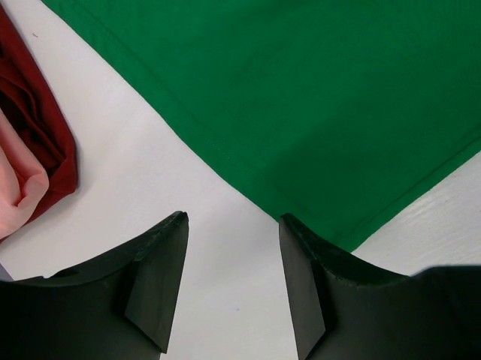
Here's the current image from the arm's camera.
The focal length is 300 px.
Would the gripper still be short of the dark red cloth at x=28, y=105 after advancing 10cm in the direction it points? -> yes
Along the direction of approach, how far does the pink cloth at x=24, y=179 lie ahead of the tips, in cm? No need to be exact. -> Close to 7cm.
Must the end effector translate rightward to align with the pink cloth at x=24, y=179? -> no
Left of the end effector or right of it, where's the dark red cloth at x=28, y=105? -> Pretty sure it's left.
